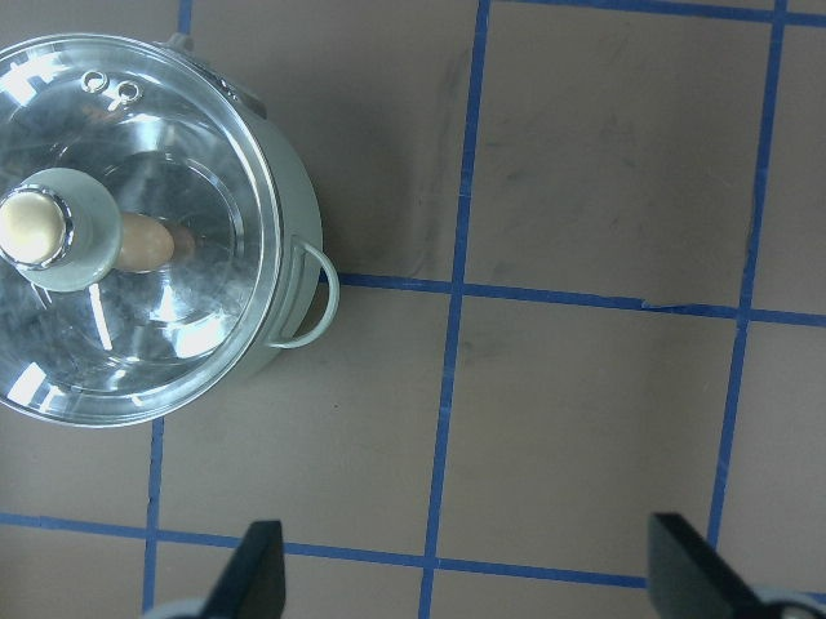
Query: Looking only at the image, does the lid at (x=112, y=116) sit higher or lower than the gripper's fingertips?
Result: The lid at (x=112, y=116) is higher in the image.
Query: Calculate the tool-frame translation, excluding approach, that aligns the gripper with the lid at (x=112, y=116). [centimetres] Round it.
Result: The in-plane displacement from the gripper axis to the lid at (x=112, y=116) amounts to 22 cm to the left and 17 cm up.
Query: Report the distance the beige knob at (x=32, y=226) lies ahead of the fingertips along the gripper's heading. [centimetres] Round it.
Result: About 15 cm.
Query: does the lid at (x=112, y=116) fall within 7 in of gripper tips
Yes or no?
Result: No.
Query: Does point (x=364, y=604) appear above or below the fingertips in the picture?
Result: In the picture, point (x=364, y=604) is below the fingertips.
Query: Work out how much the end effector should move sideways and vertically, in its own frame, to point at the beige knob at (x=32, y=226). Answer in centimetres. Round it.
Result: It's 21 cm to the left and 9 cm up in the gripper's frame.
